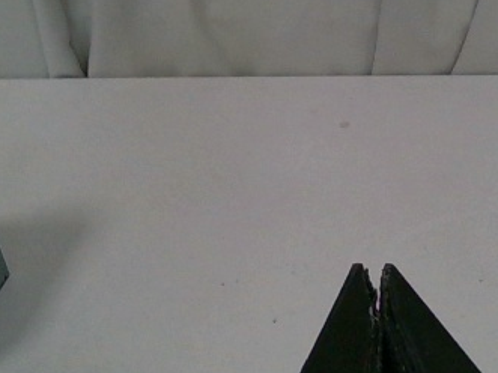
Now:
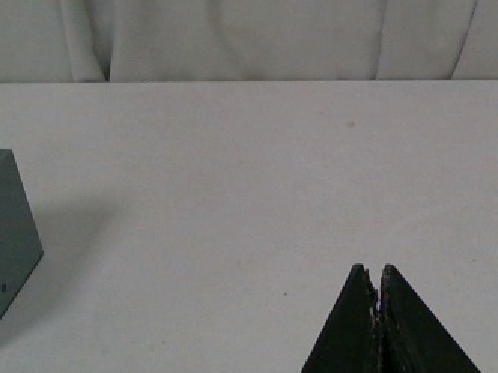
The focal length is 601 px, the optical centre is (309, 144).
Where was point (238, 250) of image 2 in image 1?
[222, 269]
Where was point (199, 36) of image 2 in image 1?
[182, 30]
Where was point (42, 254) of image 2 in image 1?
[8, 276]
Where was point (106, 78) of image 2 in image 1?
[84, 74]
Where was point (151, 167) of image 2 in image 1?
[129, 174]
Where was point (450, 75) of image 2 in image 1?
[450, 71]
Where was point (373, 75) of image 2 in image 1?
[369, 71]
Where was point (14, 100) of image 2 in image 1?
out of view
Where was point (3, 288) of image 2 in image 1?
out of view
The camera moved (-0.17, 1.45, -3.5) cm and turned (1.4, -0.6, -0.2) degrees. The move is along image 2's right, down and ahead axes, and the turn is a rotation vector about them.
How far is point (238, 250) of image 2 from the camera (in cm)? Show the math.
In image 1: (222, 269)
Lens distortion: small
Without the rotation = (222, 269) rotated by (-1.4, 0.6, 0.2) degrees = (228, 284)
Disparity in y = 284 − 250 = 34 px
Pixels from centre = 284 − 144 = 140 px
Depth = (focal length × move down − pixels from centre × move ahead) ÷ disparity = (601 × 1.45 − 140 × (-3.5)) ÷ 34 = (871.45 − (-490)) ÷ 34 = 1361.45 ÷ 34 = 40.0 cm
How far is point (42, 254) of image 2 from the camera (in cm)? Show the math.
In image 1: (8, 276)
Lens distortion: small
Without the rotation = (8, 276) rotated by (-1.4, 0.6, 0.2) degrees = (14, 290)
Disparity in y = 290 − 254 = 36 px
Pixels from centre = 290 − 144 = 146 px
Depth = (focal length × move down − pixels from centre × move ahead) ÷ disparity = (601 × 1.45 − 146 × (-3.5)) ÷ 36 = (871.45 − (-511)) ÷ 36 = 1382.45 ÷ 36 = 38.4 cm
